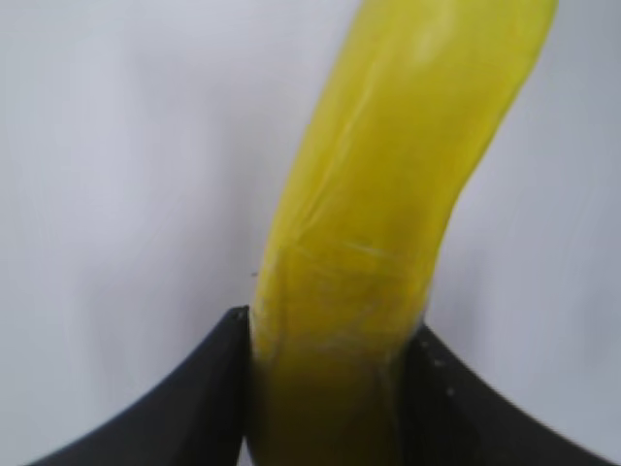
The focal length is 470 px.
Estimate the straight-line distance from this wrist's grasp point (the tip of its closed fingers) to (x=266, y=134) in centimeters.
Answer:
9.3

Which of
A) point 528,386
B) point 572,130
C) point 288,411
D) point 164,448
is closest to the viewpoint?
point 164,448

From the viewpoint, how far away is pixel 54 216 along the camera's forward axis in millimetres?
182

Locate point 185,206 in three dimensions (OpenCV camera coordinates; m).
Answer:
(-0.050, -0.005, 0.186)

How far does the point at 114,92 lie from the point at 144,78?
0.012 metres

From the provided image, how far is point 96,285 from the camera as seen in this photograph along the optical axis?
0.625 ft

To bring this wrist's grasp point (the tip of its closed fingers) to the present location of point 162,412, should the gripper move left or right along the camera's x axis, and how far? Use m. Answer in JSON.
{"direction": "left", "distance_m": 0.025}

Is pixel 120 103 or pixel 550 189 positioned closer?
pixel 120 103

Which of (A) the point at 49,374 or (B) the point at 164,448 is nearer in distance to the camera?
(B) the point at 164,448

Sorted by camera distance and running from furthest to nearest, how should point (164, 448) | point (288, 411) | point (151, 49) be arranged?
point (151, 49) → point (288, 411) → point (164, 448)

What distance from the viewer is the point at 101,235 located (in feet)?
0.610

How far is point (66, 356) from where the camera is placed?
19.6cm

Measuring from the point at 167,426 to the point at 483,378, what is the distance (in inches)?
7.25

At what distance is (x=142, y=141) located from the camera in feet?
0.586

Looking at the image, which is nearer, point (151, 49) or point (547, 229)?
point (151, 49)

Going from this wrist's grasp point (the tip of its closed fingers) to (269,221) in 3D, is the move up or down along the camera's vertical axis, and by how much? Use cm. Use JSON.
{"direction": "up", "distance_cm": 3.1}

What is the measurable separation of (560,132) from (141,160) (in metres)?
0.166

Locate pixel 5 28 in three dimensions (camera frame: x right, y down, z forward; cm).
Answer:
(-10.6, -6.5, 16.4)

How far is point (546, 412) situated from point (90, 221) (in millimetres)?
220

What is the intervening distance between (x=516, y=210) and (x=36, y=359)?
0.207 meters

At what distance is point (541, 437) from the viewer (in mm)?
69

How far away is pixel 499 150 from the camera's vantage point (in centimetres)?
19.4

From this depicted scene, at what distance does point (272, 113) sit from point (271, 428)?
0.115 metres

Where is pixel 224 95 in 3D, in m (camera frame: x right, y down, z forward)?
(-0.033, -0.046, 0.177)

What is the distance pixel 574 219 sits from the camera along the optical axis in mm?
205

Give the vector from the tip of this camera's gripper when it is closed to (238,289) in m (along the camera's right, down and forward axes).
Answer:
(-0.033, -0.003, 0.077)

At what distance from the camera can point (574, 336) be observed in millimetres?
219
